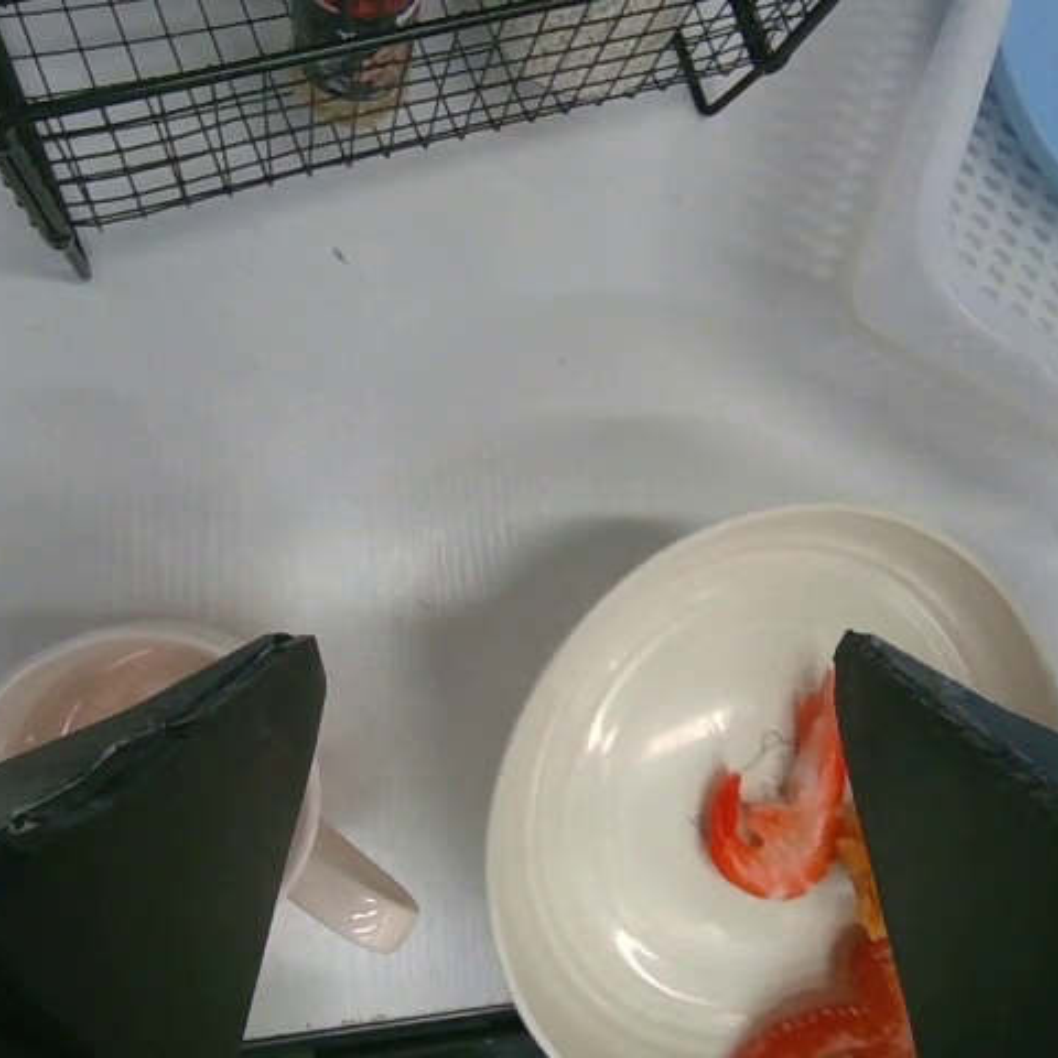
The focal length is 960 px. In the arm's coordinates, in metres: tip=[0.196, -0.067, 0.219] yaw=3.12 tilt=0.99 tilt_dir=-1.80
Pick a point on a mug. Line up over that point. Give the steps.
Mug: at (153, 651)
Where the gripper would land: (411, 634)
Error right in the picture ~ -0.077 m
Error up in the picture ~ -0.003 m
Picture right, in the arm's axes = (cos(yaw), sin(yaw)) = (cos(3.12), sin(3.12)) = (-1.000, 0.022)
Picture up, in the arm's axes = (-sin(yaw), cos(yaw)) = (-0.022, -1.000)
Move = error right * picture right + error up * picture up = -0.077 * (-1.000, 0.022) + (-0.003) * (-0.022, -1.000) = (0.077, 0.001) m
Goal = tip + move = (0.196, -0.067) + (0.077, 0.001) = (0.273, -0.066) m
Distance to move = sqrt(0.077**2 + 0.001**2) = 0.077 m
Lined up already (within 0.02 m)? 0.077 >= 0.02, so no
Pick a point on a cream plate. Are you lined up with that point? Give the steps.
Cream plate: at (644, 957)
Where the gripper would land: (411, 634)
Error right in the picture ~ 0.067 m
Error up in the picture ~ -0.102 m
Picture right, in the arm's axes = (cos(yaw), sin(yaw)) = (cos(3.12), sin(3.12)) = (-1.000, 0.022)
Picture up, in the arm's axes = (-sin(yaw), cos(yaw)) = (-0.022, -1.000)
Move = error right * picture right + error up * picture up = 0.067 * (-1.000, 0.022) + (-0.102) * (-0.022, -1.000) = (-0.065, 0.103) m
Goal = tip + move = (0.196, -0.067) + (-0.065, 0.103) = (0.131, 0.036) m
Distance to move = sqrt((-0.065)**2 + 0.103**2) = 0.122 m
Lined up (within 0.02 m)? 0.122 >= 0.02, so no
